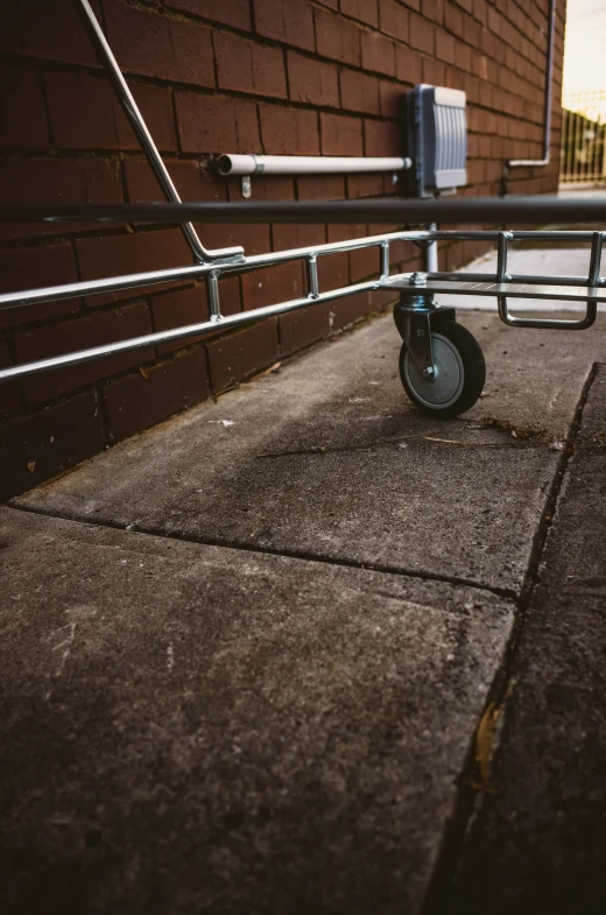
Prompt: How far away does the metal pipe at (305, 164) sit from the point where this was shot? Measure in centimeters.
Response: 146.2 cm

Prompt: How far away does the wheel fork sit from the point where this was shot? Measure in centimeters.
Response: 110.1 cm

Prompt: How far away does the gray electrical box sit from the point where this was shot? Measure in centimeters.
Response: 190.9 cm

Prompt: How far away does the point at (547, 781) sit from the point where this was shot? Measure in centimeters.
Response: 63.2 cm

